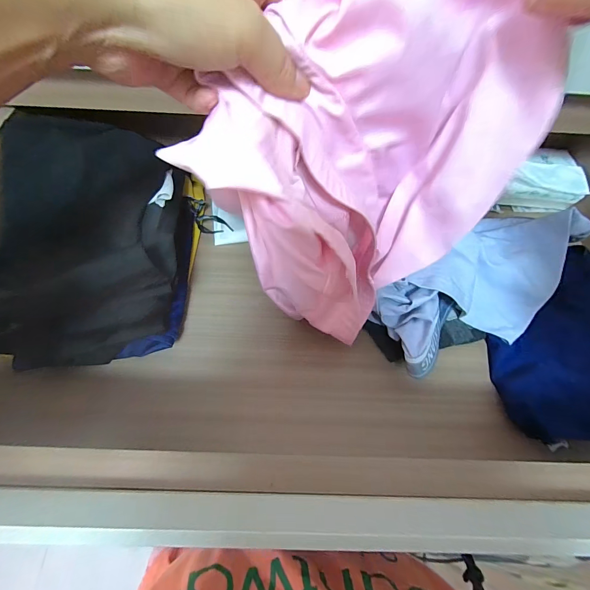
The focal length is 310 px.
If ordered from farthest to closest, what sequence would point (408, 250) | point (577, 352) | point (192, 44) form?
point (577, 352), point (408, 250), point (192, 44)

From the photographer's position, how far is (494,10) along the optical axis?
0.20 metres

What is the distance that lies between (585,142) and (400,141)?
0.38 metres

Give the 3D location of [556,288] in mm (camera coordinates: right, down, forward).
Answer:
(288, -11, 360)

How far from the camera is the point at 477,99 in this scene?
0.726 ft

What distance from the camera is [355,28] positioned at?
15.0cm

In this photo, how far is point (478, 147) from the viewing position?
227 mm

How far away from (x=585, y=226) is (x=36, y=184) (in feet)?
1.91

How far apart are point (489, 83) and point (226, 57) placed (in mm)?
197

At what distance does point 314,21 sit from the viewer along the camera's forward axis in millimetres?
143

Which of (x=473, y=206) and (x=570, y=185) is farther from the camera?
(x=570, y=185)

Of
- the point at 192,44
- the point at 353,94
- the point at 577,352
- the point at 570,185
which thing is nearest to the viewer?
the point at 192,44

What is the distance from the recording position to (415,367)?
0.977 ft

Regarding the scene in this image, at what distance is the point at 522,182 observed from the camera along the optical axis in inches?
16.85

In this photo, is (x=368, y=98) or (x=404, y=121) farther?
(x=404, y=121)

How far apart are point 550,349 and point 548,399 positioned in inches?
2.08

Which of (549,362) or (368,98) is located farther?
(549,362)

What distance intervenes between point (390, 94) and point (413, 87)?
2.0 cm

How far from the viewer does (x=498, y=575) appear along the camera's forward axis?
3.031 ft

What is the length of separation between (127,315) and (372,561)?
26.4cm

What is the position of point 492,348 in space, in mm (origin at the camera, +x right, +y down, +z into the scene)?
(218, 56, 361)

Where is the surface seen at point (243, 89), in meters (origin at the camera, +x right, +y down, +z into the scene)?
(-0.026, -0.103, 0.144)

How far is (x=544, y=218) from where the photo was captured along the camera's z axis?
1.247ft
